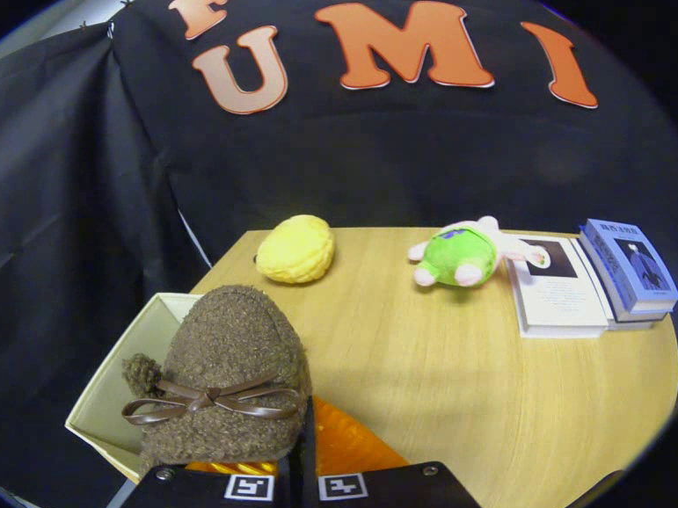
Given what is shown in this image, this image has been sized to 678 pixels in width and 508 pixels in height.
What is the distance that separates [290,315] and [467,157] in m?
0.59

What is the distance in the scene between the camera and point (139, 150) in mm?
790

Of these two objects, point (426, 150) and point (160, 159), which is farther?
point (160, 159)

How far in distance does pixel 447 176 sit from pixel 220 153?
27.48 inches

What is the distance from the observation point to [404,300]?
0.50 metres

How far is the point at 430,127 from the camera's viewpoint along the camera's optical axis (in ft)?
2.02

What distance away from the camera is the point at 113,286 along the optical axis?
755 millimetres

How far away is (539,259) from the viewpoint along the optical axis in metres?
0.38

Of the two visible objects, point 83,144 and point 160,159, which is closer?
point 83,144

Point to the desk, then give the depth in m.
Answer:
[475,389], 0.320 m

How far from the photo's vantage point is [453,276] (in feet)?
1.44

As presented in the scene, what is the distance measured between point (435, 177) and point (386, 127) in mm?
191

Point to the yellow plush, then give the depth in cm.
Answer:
(295, 250), 53.9 cm

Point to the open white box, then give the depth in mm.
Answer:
[113,389], 233 mm

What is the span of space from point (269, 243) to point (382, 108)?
1.531 feet

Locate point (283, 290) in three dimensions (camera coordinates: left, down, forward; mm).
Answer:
(113, 86, 581)

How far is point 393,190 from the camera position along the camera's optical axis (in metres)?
0.76

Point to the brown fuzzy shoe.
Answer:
(229, 372)

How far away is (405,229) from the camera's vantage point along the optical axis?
2.304 ft

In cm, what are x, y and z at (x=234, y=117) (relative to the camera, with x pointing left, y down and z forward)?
(29.8, -48.9, 74.9)

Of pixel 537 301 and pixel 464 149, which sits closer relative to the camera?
pixel 537 301
